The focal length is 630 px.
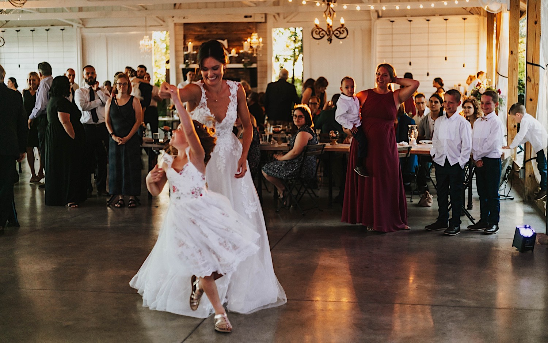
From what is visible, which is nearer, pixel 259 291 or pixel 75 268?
pixel 259 291

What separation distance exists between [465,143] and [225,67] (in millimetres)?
2885

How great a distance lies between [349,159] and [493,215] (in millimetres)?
1483

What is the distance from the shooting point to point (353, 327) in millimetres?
3598

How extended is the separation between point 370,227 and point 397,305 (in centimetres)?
230

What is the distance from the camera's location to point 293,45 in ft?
56.2

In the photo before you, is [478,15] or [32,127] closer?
[32,127]

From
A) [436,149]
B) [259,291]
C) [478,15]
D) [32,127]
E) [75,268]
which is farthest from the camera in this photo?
[478,15]

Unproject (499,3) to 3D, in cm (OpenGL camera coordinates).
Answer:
(244, 182, -686)

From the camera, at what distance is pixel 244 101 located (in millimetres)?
4070

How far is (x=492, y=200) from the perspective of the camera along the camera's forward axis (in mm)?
6055

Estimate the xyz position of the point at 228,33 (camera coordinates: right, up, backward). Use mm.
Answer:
(-1216, 3728, -17094)

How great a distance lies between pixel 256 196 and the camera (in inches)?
159

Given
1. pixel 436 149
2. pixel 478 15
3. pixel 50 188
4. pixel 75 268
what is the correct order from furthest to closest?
pixel 478 15
pixel 50 188
pixel 436 149
pixel 75 268

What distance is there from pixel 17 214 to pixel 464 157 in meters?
4.98

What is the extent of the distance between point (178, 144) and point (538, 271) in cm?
292

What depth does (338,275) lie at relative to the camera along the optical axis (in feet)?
15.3

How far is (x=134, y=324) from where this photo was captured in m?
3.67

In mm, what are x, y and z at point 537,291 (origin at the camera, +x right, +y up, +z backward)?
(1757, -800, -4227)

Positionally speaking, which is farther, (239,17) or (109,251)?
(239,17)

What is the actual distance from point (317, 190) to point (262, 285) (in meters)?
5.15

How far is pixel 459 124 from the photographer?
5.93 meters

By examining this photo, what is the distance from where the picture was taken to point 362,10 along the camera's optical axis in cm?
1614
